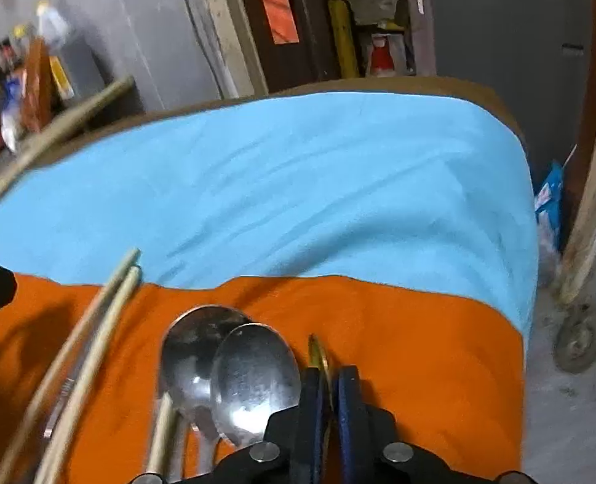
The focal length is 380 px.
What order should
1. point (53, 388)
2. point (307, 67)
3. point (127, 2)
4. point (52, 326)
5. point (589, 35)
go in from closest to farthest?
point (53, 388) < point (52, 326) < point (127, 2) < point (589, 35) < point (307, 67)

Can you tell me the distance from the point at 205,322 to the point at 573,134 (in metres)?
1.162

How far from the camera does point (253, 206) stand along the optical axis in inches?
7.84

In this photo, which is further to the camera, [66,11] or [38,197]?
[66,11]

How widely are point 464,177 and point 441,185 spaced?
0.050ft

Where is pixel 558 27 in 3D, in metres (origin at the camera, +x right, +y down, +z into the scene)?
(0.641, -0.573, 0.677)

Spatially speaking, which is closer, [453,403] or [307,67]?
[453,403]

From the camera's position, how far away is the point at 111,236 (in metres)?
0.224

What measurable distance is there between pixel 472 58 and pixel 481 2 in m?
0.162

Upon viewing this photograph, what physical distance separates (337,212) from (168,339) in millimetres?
96

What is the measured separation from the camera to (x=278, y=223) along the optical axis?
186 millimetres

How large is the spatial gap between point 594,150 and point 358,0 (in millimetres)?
1352

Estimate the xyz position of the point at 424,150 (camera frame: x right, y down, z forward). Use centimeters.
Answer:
(6.7, -5.1, 19.2)

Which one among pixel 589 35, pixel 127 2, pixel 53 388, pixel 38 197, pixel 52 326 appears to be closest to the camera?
pixel 53 388

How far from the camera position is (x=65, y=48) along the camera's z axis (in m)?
0.564

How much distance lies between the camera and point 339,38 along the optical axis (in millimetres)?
1393

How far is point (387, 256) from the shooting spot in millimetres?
160

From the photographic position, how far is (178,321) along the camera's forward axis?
5.19 inches

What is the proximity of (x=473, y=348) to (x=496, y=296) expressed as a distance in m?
0.031

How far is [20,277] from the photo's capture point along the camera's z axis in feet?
0.756

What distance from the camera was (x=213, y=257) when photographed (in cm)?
18.6

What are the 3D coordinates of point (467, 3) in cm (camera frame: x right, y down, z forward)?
(39.0, -59.1, 71.2)

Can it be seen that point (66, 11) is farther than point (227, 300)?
Yes
